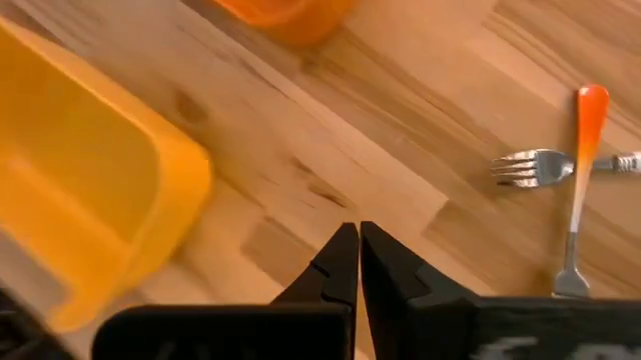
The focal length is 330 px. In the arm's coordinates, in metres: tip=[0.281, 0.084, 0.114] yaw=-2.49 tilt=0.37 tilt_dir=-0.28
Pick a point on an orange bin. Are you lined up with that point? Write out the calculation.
Orange bin: pixel (298, 21)
Where the gripper would land: (381, 196)
Offset right in the picture ≈ -0.050 m
Offset up in the picture ≈ 0.111 m
Picture right, in the arm's axes = (cos(yaw), sin(yaw)) = (cos(-2.49), sin(-2.49)) = (-0.795, -0.606)
Picture up, in the arm's axes = (-sin(yaw), cos(yaw)) = (0.606, -0.795)
Move = offset right · picture right + offset up · picture up = -0.050 · (-0.795, -0.606) + 0.111 · (0.606, -0.795) = (0.107, -0.058) m
Goal = tip + move = (0.281, 0.084) + (0.107, -0.058) = (0.388, 0.026) m
Length of the move = √(0.107² + (-0.058)²) = 0.122 m
Lined up (within 0.02 m)? 0.122 ≥ 0.02, so no
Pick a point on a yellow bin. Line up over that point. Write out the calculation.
Yellow bin: pixel (105, 171)
Where the gripper would land: (381, 196)
Offset right in the picture ≈ -0.230 m
Offset up in the picture ≈ 0.015 m
Picture right, in the arm's axes = (cos(yaw), sin(yaw)) = (cos(-2.49), sin(-2.49)) = (-0.795, -0.606)
Picture up, in the arm's axes = (-sin(yaw), cos(yaw)) = (0.606, -0.795)
Move = offset right · picture right + offset up · picture up = -0.230 · (-0.795, -0.606) + 0.015 · (0.606, -0.795) = (0.192, 0.127) m
Goal = tip + move = (0.281, 0.084) + (0.192, 0.127) = (0.473, 0.211) m
Length of the move = √(0.192² + 0.127²) = 0.230 m
Lined up before the move (within 0.02 m)? 0.230 ≥ 0.02, so no
